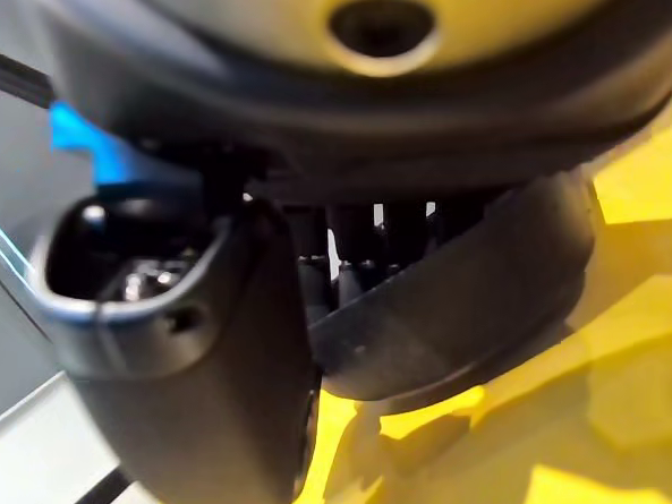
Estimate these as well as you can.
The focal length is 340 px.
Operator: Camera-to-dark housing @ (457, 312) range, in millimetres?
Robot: 86 mm.
